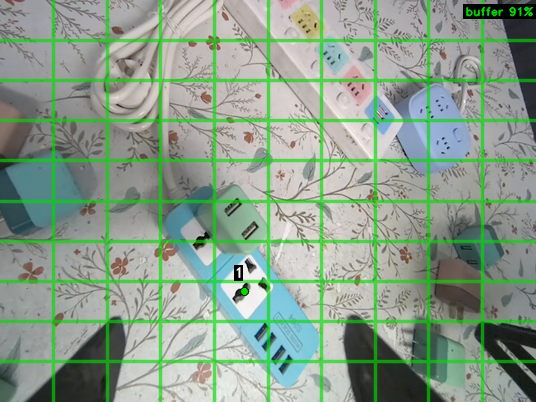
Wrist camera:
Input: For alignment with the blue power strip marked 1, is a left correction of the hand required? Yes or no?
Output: no
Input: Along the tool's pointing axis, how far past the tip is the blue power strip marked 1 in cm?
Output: About 9.0 centimeters along the axis.
